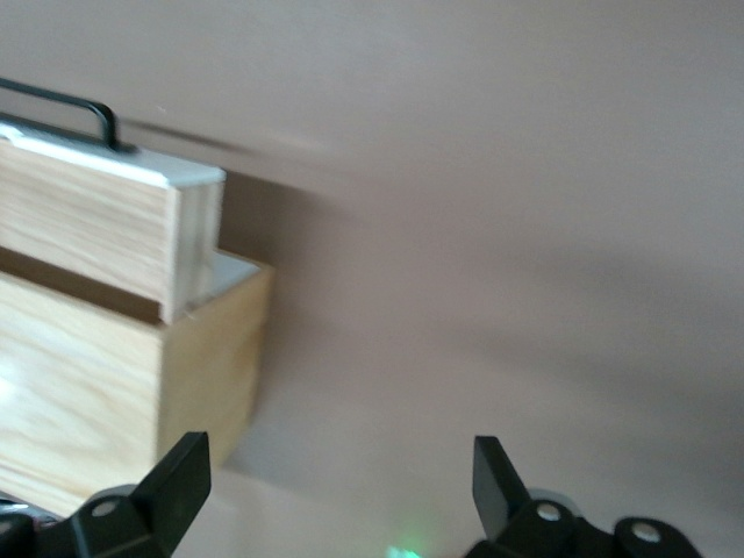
Operator: By how much should the gripper move forward to bring its tips level with the drawer at (x=81, y=227)? [cm] A rough figure will do. Tell me briefly.
Robot: About 29cm, forward only.
Operator: By how much should the gripper move forward to bring its tips level with the box at (x=106, y=385)? [cm] A rough figure will do. Tell me briefly.
Robot: About 22cm, forward only.
Operator: The drawer at (x=81, y=227) relative to the end effector axis, up/down, as seen from the wrist camera? [cm] A rough figure will do. Answer in a sentence.
Robot: It's 8cm up.
